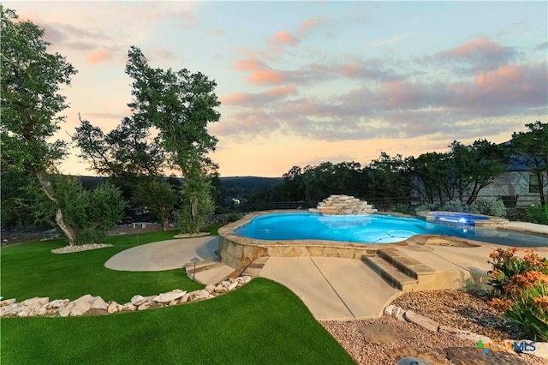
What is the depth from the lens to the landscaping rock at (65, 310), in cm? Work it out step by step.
Opposite edges: (59, 315), (74, 304)
Actual size across the line of sight ≈ 36.5 cm
Size in pixels = √((74 - 59)² + (315 - 304)²) = 19 px
Focal length ≈ 260 px
Distance = focal length × actual size / size in pixels = 260 × 36.5 / 19 = 499.5 cm
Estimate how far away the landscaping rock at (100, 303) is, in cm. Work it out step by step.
Opposite edges: (90, 305), (108, 305)
Actual size across the line of sight ≈ 34.7 cm
Size in pixels = 108 - 90 = 18 px
Distance = focal length × actual size / size in pixels = 260 × 34.7 / 18 = 501.2 cm
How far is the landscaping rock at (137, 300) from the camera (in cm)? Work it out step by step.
Opposite edges: (130, 300), (145, 300)
Actual size across the line of sight ≈ 32.4 cm
Size in pixels = 145 - 130 = 15 px
Distance = focal length × actual size / size in pixels = 260 × 32.4 / 15 = 561.6 cm
